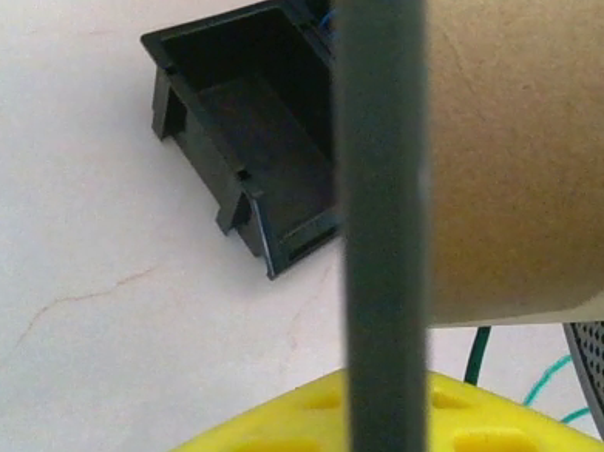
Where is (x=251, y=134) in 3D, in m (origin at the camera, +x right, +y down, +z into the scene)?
(-0.040, -0.074, 0.494)

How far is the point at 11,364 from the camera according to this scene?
383mm

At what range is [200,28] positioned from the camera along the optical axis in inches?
17.01

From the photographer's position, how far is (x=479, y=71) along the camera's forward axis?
0.071 meters

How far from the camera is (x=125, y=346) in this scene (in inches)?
15.87

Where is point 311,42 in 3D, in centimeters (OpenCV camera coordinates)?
(0.7, -13.9, 45.4)

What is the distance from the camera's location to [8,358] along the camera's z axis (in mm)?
384

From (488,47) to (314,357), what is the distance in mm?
376

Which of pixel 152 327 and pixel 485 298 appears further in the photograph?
pixel 152 327

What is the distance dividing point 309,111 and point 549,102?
0.428m

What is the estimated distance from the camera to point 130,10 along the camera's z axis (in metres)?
0.520

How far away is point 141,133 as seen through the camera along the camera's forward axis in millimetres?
472

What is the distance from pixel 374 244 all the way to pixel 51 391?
386 millimetres

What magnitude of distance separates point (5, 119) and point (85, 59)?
78mm

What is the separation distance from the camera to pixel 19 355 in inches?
15.19

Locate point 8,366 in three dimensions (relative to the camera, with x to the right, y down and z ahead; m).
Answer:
(-0.168, 0.080, 0.382)

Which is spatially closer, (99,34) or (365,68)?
(365,68)

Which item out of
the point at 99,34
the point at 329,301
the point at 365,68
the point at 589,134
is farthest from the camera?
the point at 99,34

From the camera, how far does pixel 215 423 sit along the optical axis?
39.6 centimetres

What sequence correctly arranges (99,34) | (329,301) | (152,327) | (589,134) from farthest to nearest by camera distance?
(99,34), (329,301), (152,327), (589,134)

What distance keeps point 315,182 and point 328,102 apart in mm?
65

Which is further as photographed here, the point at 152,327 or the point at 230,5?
the point at 230,5

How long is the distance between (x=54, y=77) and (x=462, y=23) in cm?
45.9
